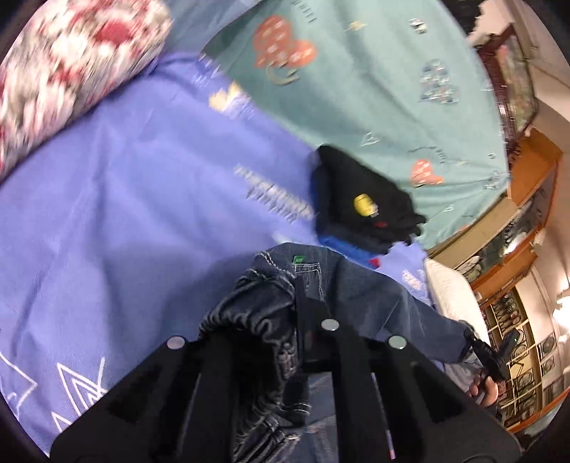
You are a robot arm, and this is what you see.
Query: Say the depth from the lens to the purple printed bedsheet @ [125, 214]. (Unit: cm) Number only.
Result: 20.0
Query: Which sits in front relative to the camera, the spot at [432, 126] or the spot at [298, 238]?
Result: spot at [298, 238]
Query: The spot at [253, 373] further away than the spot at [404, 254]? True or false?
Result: False.
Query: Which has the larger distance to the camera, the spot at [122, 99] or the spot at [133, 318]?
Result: spot at [122, 99]
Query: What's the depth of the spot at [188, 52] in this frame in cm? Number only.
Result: 32.2
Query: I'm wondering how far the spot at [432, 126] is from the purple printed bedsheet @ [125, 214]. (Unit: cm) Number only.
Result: 76.7
